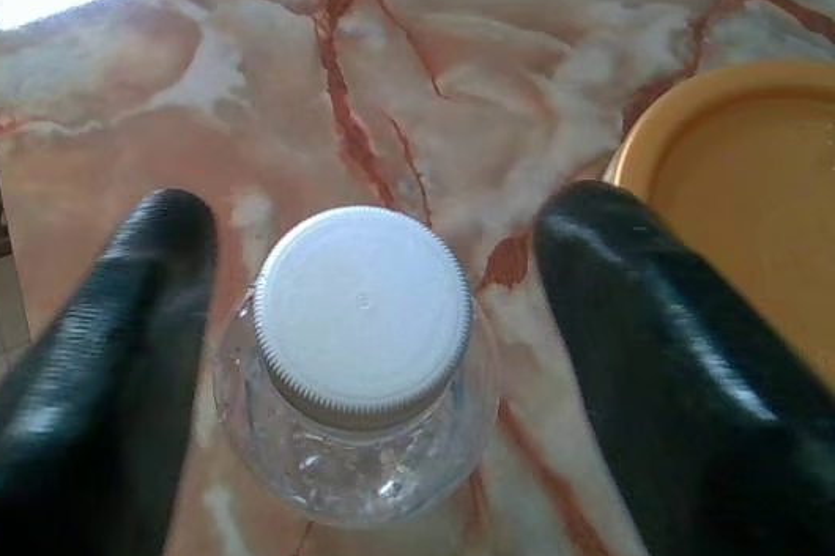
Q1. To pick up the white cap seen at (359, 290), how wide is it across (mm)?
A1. My estimate is 27 millimetres.

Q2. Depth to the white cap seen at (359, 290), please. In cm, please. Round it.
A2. Roughly 8 centimetres.

